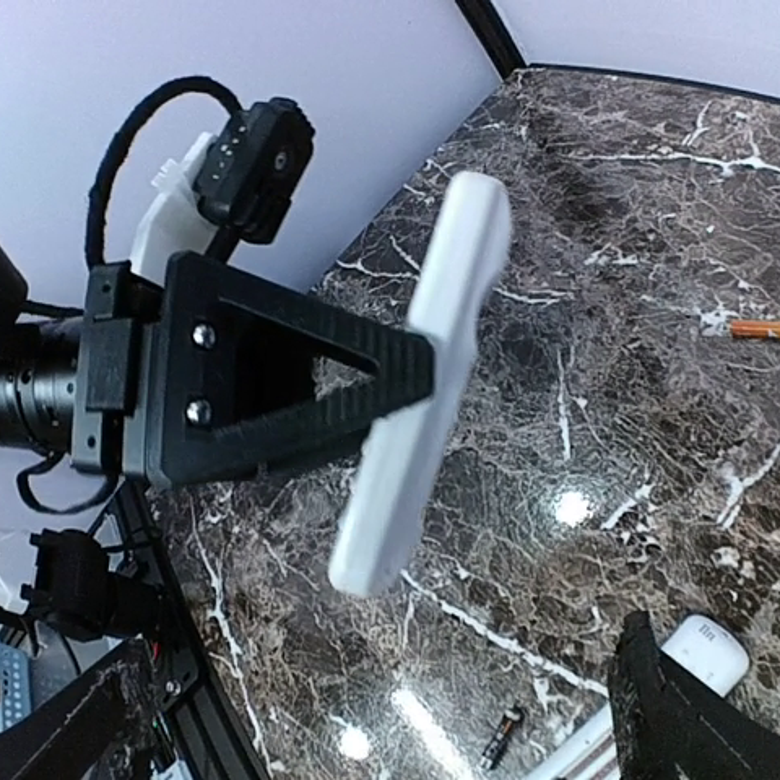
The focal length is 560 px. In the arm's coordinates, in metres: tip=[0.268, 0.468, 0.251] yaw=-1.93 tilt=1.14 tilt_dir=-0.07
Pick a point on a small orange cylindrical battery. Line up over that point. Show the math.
Small orange cylindrical battery: pixel (743, 329)
Going straight down, the gripper lands at: (608, 697)
Offset right in the picture ≈ 0.135 m
Offset up in the picture ≈ 0.197 m
Picture right, in the arm's axes = (cos(yaw), sin(yaw)) = (cos(-1.93), sin(-1.93)) = (-0.352, -0.936)
Picture up, in the arm's axes = (-sin(yaw), cos(yaw)) = (0.936, -0.352)
Move = offset right · picture right + offset up · picture up = 0.135 · (-0.352, -0.936) + 0.197 · (0.936, -0.352) = (0.137, -0.196) m
New position = tip + move = (0.268, 0.468) + (0.137, -0.196) = (0.405, 0.272) m
Distance to move = √(0.137² + (-0.196)²) = 0.239 m
Already lined up (within 0.02 m)? 0.239 ≥ 0.02, so no
